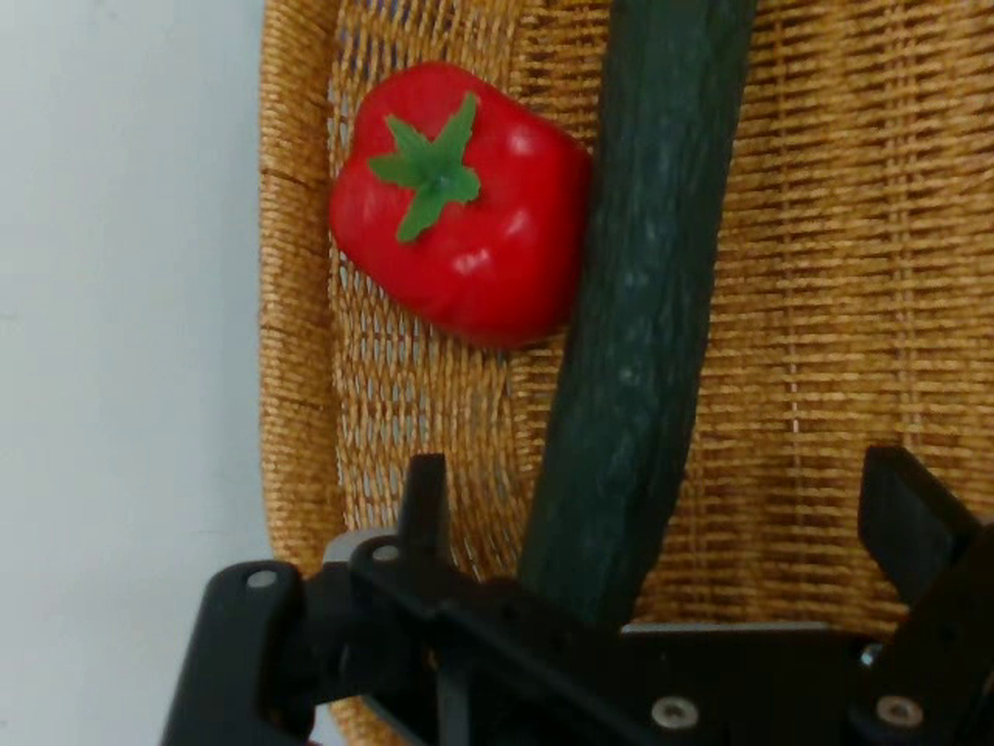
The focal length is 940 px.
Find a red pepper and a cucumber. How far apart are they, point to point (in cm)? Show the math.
Red pepper: at (460, 190), depth ≈ 25.0 cm
Cucumber: at (677, 53), depth ≈ 21.9 cm
Difference across the image ≈ 5.7 cm
Depth difference = 25.0 - 21.9 = 3.1 cm
Total distance = √(difference across the image² + depth difference²) = √(5.7² + 3.1²) = 6.5 cm
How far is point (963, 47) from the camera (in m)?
0.24
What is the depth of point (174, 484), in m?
0.39
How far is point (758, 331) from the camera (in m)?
0.27
